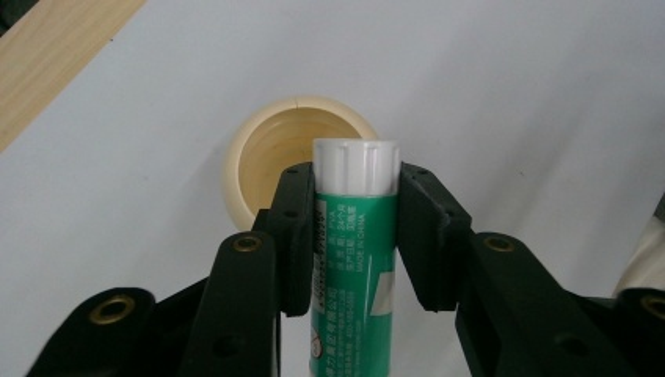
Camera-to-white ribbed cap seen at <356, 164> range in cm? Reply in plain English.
Estimated at 9.1cm.

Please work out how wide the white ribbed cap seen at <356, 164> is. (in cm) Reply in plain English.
Approximately 1.5cm.

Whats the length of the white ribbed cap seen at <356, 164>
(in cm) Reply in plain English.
My estimate is 2.4cm.

